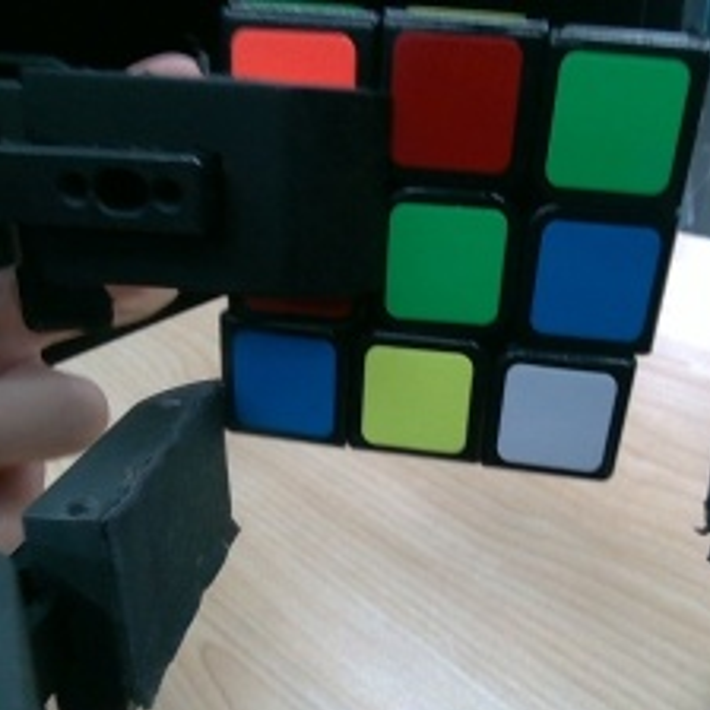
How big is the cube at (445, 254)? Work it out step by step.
True span ≈ 1.2 cm
Endpoints: (440, 323), (449, 206)
Apparent span = √((449 - 440)² + (323 - 206)²) = 117 px
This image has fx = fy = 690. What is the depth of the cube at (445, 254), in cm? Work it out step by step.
Distance from the camera = focal length · true span / apparent span = 690 · 1.2 / 117 = 7.1 cm
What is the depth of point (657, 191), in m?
0.07
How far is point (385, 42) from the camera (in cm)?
6.6
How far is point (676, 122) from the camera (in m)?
0.07
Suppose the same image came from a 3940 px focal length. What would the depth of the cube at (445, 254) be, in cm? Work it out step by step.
Distance from the camera = focal length · true span / apparent span = 3940 · 1.2 / 117 = 40.4 cm
